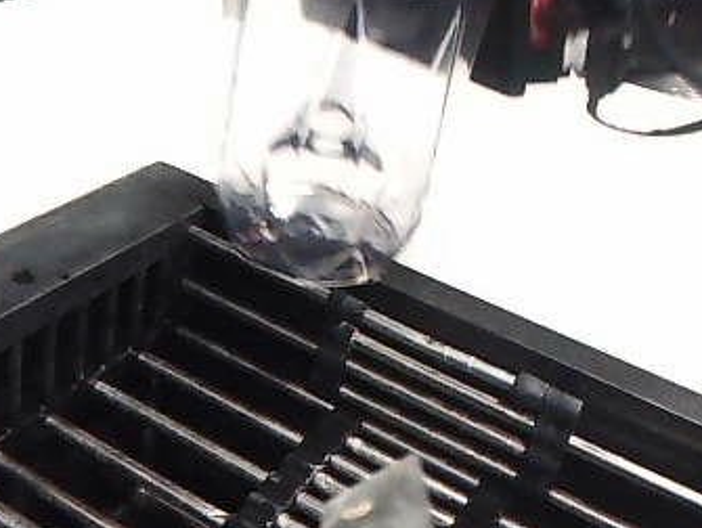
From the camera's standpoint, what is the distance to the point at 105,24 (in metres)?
0.617

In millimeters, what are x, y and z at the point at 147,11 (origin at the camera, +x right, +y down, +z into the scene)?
(-140, -174, 650)

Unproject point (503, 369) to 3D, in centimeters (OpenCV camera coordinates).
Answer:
(7.1, 4.9, 44.3)

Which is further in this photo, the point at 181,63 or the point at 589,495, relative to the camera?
the point at 181,63

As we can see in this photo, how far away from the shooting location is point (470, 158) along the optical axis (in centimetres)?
62.2

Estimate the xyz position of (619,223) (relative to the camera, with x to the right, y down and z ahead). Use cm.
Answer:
(16.3, -2.5, 57.7)

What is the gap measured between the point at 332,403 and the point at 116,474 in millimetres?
110

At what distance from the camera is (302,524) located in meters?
0.414

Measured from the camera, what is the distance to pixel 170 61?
0.675 meters

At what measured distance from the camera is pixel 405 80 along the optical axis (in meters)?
0.276

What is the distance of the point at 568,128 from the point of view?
0.699 meters

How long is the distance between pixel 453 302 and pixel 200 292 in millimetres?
132

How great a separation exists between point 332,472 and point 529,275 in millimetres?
149

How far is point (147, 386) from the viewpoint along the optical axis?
48.3 cm

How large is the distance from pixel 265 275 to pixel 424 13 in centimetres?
23.1

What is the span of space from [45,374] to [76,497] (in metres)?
0.056

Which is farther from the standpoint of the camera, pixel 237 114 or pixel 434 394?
pixel 434 394

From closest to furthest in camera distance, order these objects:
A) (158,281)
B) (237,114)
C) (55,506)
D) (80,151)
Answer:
(237,114) → (55,506) → (158,281) → (80,151)

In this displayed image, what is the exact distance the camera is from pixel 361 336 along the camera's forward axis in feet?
1.495

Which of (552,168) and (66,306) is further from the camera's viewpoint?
(552,168)

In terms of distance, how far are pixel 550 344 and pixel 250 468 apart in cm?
14.9

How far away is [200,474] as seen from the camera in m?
0.444

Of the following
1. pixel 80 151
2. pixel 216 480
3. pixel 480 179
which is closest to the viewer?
pixel 216 480
